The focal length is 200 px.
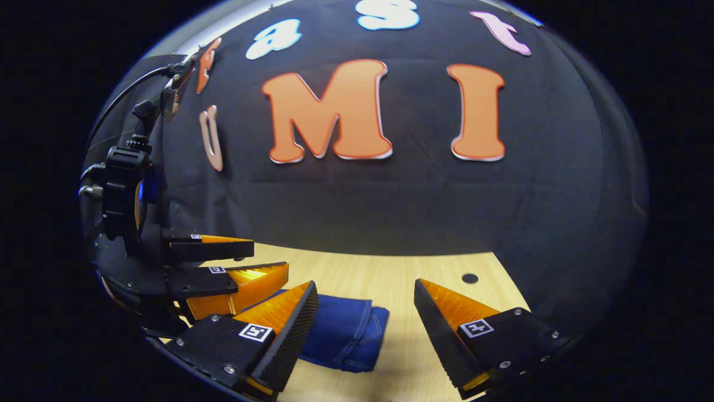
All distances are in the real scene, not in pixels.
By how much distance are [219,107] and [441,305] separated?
34.04 inches

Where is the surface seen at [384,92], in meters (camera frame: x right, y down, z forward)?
(0.070, -0.317, 0.419)

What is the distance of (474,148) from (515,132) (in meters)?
0.163

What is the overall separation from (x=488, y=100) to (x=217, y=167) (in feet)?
3.184

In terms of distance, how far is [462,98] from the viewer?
38.2 cm

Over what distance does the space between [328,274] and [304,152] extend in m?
0.433

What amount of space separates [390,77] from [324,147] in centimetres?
28.8

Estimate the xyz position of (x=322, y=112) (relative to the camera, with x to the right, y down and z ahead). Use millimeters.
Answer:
(-94, -272, 465)

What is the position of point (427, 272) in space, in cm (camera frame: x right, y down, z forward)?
(22.0, 25.4, 53.2)

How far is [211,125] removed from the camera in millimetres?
502

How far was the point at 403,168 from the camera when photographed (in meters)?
0.502

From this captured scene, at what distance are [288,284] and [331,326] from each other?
0.241 meters

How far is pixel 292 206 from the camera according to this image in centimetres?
63.6

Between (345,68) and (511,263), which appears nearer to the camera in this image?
(345,68)

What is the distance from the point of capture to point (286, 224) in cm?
68.5

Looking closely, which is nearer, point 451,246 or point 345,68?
point 345,68

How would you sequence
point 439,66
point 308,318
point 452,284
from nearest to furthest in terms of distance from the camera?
point 308,318 < point 439,66 < point 452,284

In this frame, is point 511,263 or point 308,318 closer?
point 308,318

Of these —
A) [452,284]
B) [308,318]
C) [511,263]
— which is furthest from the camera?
[511,263]

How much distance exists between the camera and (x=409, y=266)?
0.581 meters

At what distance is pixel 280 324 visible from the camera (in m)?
0.079

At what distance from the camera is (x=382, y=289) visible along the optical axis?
48.2 cm

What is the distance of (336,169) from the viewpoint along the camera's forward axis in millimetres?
536
